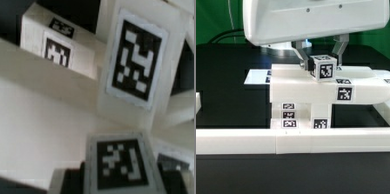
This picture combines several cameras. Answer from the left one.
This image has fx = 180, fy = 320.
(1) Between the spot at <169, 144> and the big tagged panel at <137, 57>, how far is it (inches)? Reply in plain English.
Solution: The segment joining the big tagged panel at <137, 57> and the spot at <169, 144> has a length of 1.2 inches.
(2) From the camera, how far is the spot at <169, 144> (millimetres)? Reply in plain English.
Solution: Looking through the camera, the spot at <169, 144> is about 92 millimetres away.
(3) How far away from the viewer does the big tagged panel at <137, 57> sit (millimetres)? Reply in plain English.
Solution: From the lens, the big tagged panel at <137, 57> is about 89 millimetres away.
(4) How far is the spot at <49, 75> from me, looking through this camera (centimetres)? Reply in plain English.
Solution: The distance between the lens and the spot at <49, 75> is 10.3 centimetres.
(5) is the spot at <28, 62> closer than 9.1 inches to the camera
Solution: yes
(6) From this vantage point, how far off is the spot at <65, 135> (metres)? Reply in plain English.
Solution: The range from the camera to the spot at <65, 135> is 0.096 metres.
